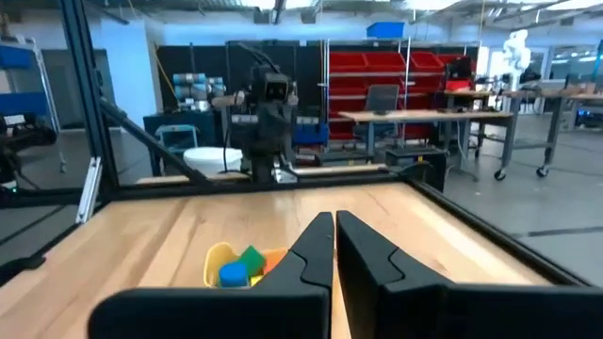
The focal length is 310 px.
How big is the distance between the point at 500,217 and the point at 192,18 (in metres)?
4.643

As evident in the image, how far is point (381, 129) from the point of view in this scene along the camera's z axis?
3674 millimetres

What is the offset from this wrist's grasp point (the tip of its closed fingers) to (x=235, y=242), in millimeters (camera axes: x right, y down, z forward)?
(-126, 102, 401)

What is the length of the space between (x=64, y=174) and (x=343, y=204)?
3.520 metres

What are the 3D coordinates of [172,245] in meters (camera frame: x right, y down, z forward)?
(-0.218, 0.124, 0.504)

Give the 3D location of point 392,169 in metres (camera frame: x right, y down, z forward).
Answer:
(0.244, -0.004, 0.841)

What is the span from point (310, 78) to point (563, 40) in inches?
157.28

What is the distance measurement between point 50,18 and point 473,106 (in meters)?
5.807

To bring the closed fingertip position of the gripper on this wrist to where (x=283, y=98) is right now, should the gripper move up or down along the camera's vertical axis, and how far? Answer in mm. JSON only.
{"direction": "up", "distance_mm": 161}

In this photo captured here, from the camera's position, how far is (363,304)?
6.8 centimetres

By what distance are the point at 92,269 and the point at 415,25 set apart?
5.196 metres

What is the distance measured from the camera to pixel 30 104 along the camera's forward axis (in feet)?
9.745

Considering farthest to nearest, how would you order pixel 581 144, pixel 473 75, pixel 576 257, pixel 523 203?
1. pixel 581 144
2. pixel 473 75
3. pixel 523 203
4. pixel 576 257

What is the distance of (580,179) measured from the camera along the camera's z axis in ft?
10.947

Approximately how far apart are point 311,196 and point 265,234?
0.204 m

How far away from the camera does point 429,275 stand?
0.206 ft

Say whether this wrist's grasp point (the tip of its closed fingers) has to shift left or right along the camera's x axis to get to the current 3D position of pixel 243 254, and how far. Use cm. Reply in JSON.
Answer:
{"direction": "left", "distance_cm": 8.5}

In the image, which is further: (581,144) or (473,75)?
(581,144)

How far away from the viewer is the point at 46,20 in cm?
421.5

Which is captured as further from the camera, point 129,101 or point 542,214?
point 129,101

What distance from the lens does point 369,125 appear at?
333.0 cm

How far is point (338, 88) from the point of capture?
3.981m

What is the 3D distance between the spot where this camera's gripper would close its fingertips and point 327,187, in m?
0.665

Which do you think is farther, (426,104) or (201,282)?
(426,104)

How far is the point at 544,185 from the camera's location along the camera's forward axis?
10.513 feet

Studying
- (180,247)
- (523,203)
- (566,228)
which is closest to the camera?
(180,247)

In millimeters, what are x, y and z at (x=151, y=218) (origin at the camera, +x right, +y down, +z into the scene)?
(-307, 97, 610)
